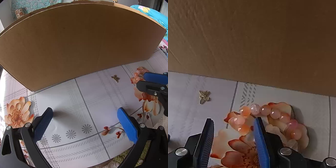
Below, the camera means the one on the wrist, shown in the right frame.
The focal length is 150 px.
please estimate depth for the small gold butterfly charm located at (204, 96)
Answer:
It's 15.4 centimeters away.
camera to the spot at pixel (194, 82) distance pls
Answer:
That's 16.4 centimeters.
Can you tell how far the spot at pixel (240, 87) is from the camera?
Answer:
The camera is 15.7 centimeters from the spot at pixel (240, 87).
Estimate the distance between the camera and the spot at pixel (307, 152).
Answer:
The spot at pixel (307, 152) sits about 12.0 centimeters away.
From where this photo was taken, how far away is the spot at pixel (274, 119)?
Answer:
Somewhere near 12.8 centimeters.
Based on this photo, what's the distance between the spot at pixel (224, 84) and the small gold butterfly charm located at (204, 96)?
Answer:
Around 2.4 centimeters.
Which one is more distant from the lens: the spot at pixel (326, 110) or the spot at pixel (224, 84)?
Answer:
I'd go with the spot at pixel (224, 84).
